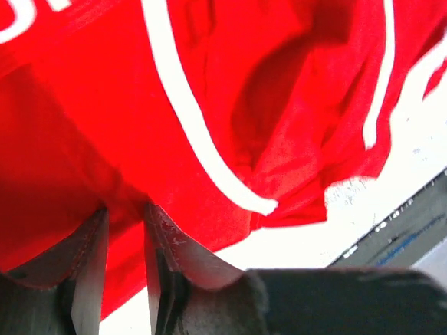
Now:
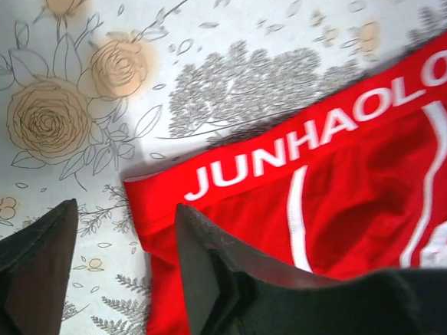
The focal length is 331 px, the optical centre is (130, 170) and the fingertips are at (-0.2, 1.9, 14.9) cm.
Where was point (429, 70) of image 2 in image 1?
out of view
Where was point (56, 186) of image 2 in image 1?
out of view
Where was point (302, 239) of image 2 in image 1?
[202, 127]
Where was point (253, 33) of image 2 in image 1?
out of view
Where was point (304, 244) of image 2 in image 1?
[209, 133]
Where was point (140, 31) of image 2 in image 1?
out of view
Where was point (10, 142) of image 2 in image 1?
out of view
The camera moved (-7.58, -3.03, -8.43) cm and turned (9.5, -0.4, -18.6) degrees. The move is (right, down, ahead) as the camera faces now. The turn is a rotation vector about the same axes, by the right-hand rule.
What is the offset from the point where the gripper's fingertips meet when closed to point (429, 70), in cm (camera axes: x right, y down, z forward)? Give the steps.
Match in image 1: out of view, so can't triangulate
Depth by eye: about 19.3 cm
Right of the camera: about 17.7 cm
Down from the camera: about -5.9 cm
Offset = (right, down, depth) - fingertips = (17.7, -5.9, 19.3) - (-0.2, 1.9, 14.9) = (17.9, -7.8, 4.4) cm
Between the fingers? no
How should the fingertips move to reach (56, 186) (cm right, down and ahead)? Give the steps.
Match in image 1: out of view, so can't triangulate
Depth by eye: about 17.2 cm
Right of the camera = (x - centre x) * depth / focal length = (56 - 130) * 17.2 / 331 = -3.8 cm
Down from the camera = (y - centre y) * depth / focal length = (186 - 170) * 17.2 / 331 = 0.8 cm
Offset = (right, down, depth) - fingertips = (-3.8, 0.8, 17.2) - (-0.2, 1.9, 14.9) = (-3.6, -1.1, 2.3) cm
Between the fingers? no
